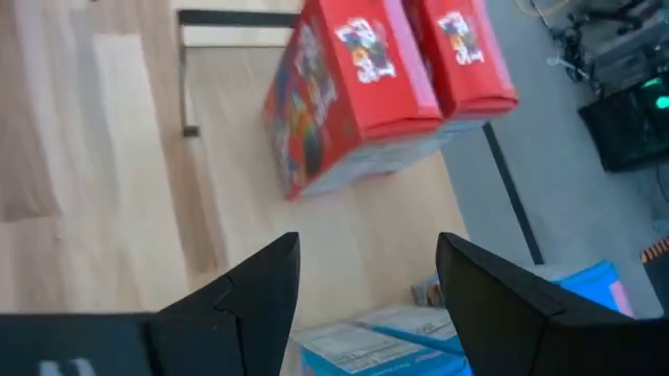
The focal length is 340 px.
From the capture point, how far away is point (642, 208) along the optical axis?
84.94 inches

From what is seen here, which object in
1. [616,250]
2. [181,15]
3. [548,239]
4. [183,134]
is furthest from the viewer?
[616,250]

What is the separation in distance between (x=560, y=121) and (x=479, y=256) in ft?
7.977

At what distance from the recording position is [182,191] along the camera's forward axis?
35.1 cm

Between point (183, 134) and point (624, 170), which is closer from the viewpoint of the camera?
point (183, 134)

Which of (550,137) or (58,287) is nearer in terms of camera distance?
(58,287)

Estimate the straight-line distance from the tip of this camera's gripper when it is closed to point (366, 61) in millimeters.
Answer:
78

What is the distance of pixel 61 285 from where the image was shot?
0.959 ft

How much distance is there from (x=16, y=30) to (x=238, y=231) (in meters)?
0.326

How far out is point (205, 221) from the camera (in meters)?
0.353

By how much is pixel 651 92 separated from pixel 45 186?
104.40 inches

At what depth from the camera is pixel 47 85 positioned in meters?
0.325

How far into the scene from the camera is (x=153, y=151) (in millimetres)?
349

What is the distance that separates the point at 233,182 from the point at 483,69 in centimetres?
16.4

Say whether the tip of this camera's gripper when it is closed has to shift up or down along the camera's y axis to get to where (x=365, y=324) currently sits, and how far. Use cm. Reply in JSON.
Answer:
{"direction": "down", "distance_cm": 6.2}

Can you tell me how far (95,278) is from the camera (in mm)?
303

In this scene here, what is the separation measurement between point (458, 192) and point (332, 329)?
1.517 metres

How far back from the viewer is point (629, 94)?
1.960 metres

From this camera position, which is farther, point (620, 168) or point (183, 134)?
point (620, 168)

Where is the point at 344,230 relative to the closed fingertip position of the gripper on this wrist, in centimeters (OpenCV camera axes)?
(-0.6, 1.1, 14.0)

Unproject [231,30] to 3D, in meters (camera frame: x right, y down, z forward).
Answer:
(-0.079, -0.119, 0.251)

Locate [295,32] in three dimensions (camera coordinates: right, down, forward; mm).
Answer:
(-21, -79, 168)

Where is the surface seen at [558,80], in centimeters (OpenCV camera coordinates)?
(143.5, -70.9, 217.6)

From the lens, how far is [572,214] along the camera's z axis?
6.190 ft

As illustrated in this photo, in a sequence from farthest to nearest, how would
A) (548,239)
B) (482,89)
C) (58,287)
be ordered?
(548,239)
(58,287)
(482,89)

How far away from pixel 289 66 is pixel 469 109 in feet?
0.319

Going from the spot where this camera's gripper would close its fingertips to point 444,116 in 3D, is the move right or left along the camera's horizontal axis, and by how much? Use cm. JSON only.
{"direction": "right", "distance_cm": 4.2}
